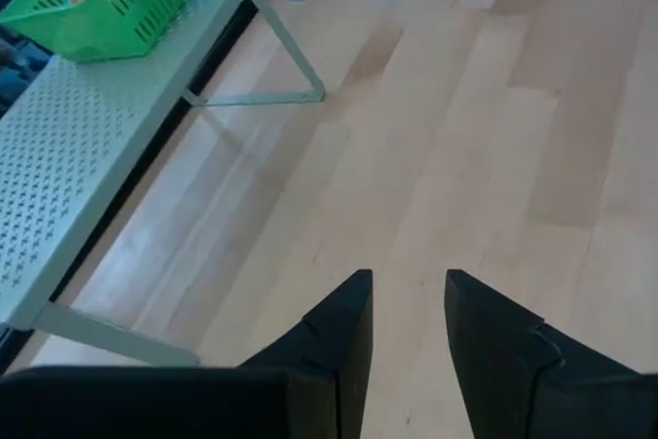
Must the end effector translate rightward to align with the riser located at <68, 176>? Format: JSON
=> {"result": false}
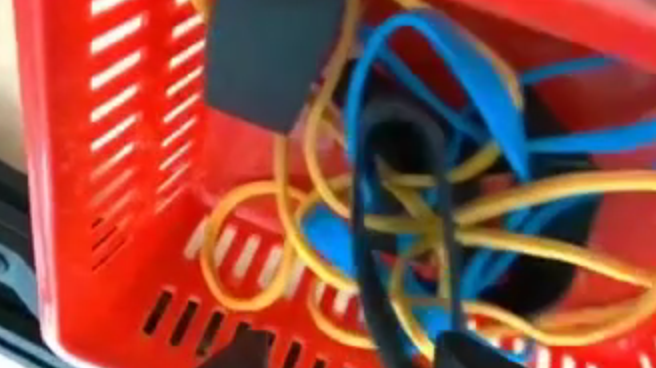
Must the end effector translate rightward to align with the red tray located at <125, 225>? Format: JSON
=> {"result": false}
